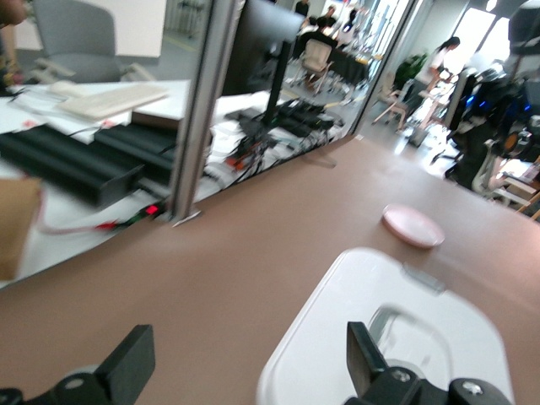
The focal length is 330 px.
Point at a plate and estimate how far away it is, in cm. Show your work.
Location: (406, 223)
Edge pixels: (383, 210), (440, 243)
Size in the image = √((440 - 383)² + (243 - 210)²) = 66 px
Real size ≈ 18.0 cm
Distance from the camera = focal length × real size / size in the image = 330 × 18.0 / 66 = 90.0 cm
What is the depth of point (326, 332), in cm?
34.6
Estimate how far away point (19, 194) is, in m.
0.551
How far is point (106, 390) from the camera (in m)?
0.109
